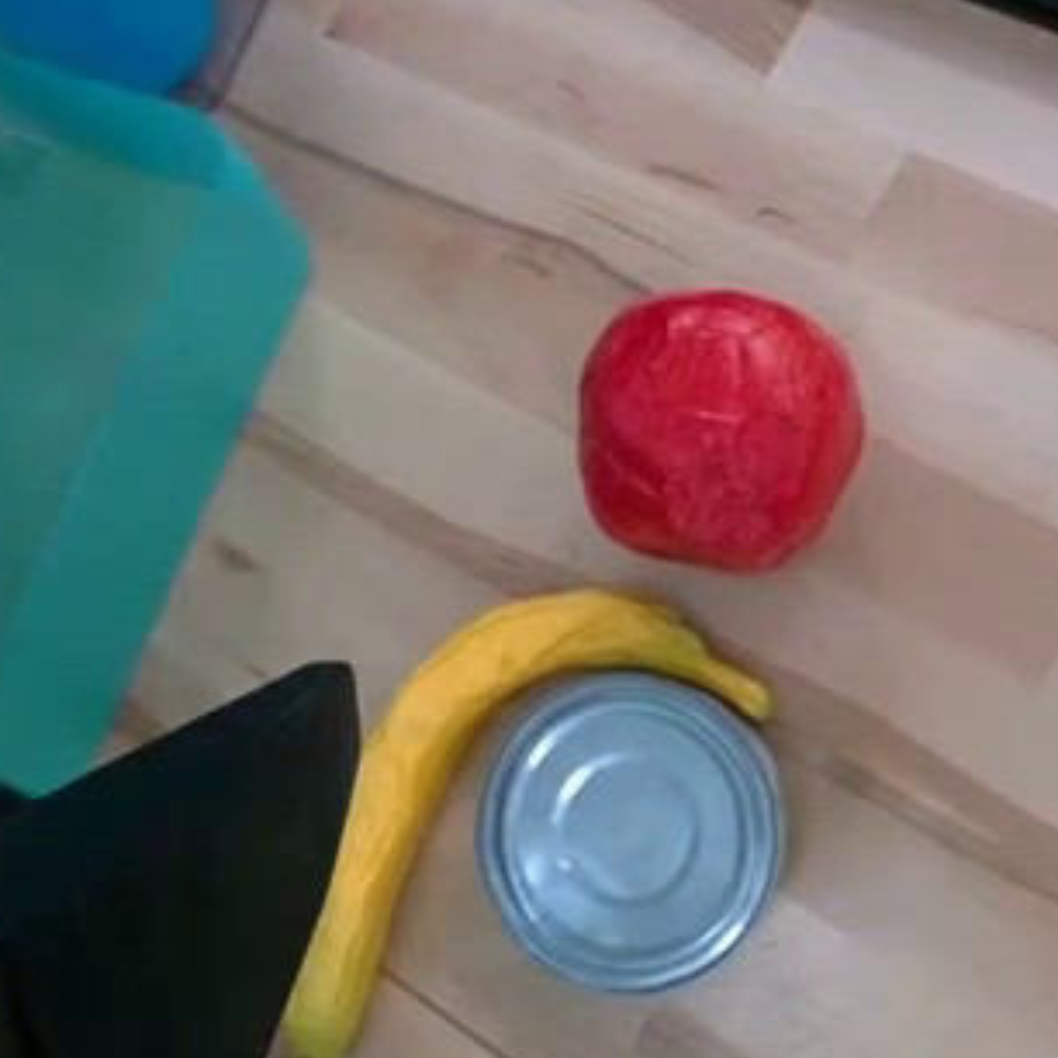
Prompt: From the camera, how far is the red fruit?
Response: around 0.277 metres

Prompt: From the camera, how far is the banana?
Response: around 0.323 metres

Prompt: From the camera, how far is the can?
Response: around 0.313 metres

